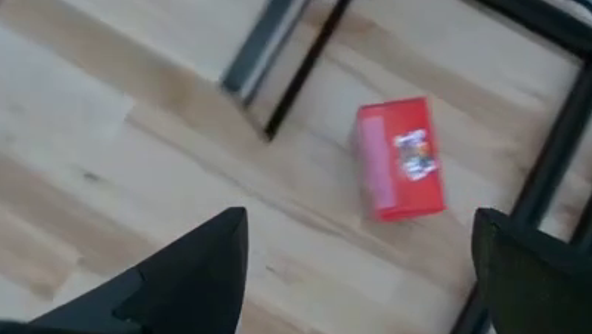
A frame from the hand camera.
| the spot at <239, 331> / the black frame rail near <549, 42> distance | 14.5in. |
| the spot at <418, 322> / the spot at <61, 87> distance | 14.2in. |
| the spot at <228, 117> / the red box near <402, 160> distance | 7.1in. |
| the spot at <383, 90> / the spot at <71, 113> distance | 10.6in. |
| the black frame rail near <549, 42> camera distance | 16.2in. |
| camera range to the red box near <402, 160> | 11.1in. |
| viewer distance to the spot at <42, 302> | 15.8in. |
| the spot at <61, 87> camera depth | 16.4in. |
